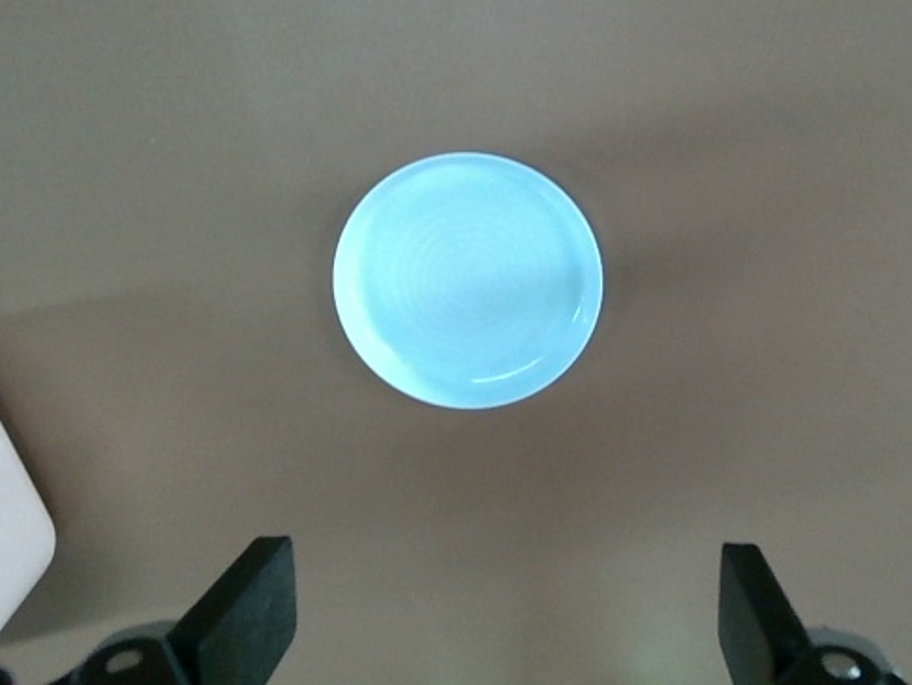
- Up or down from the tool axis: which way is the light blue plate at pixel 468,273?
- You'd move up.
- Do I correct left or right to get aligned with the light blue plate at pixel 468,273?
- My answer: left.
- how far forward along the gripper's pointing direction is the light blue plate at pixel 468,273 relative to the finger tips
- About 35.7 cm, forward only.
